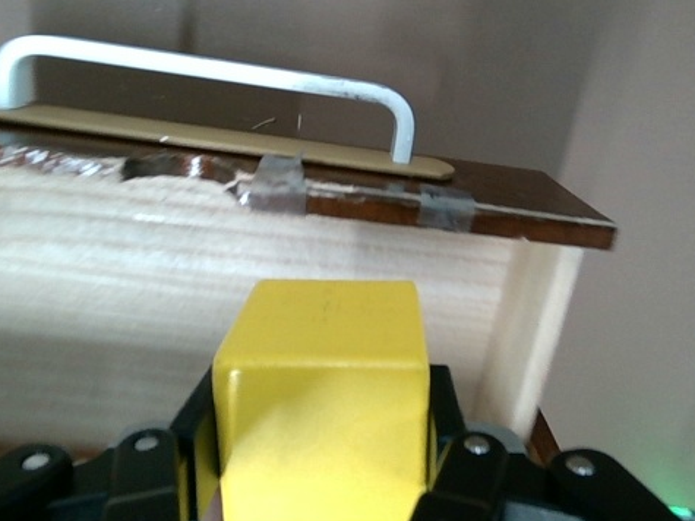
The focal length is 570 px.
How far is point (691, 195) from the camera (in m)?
0.418
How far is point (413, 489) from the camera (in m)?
0.129
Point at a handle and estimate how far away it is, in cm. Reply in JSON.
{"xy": [12, 73], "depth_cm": 22.3}
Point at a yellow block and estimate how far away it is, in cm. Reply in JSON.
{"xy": [322, 384], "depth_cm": 12.6}
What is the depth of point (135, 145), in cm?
21.5
